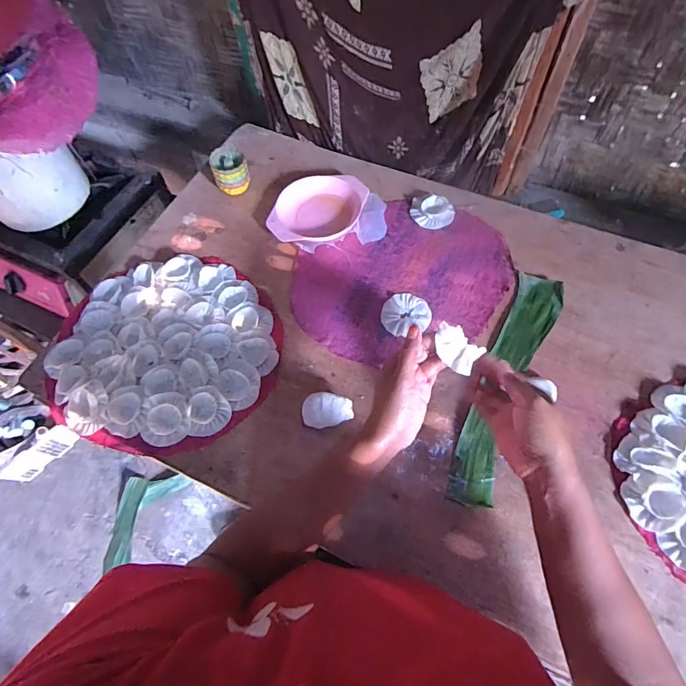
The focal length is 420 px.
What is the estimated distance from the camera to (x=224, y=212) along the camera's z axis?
0.777 m

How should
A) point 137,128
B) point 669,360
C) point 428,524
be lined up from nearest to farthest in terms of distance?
point 428,524
point 669,360
point 137,128

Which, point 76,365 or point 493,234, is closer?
point 76,365

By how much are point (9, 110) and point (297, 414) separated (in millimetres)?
621

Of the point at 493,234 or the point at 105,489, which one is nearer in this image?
the point at 493,234

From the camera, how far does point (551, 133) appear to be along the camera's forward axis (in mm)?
797

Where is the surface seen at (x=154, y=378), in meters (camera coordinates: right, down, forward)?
(-0.275, 0.051, 0.609)

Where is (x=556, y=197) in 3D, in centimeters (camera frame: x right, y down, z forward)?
(44.3, -30.2, 86.4)

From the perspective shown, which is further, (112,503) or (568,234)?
(112,503)

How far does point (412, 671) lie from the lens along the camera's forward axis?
27.8cm

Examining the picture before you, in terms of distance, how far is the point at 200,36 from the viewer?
3.212 feet

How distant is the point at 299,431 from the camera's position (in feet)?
1.926

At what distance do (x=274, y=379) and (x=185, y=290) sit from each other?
8.71 inches

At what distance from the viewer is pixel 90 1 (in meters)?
1.068

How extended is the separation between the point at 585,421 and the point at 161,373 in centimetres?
60.1

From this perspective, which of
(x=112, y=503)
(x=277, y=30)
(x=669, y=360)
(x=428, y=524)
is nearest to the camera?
(x=428, y=524)

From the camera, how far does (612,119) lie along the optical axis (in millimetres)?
732

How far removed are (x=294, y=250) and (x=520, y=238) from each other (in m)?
0.388

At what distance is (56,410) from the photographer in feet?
1.960

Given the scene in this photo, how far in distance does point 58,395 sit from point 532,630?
68.2 cm

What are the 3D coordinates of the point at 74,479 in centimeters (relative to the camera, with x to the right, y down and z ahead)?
(-96.9, 49.4, 150.4)

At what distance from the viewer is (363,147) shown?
82.1 centimetres

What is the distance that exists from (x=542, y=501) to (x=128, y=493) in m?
1.440
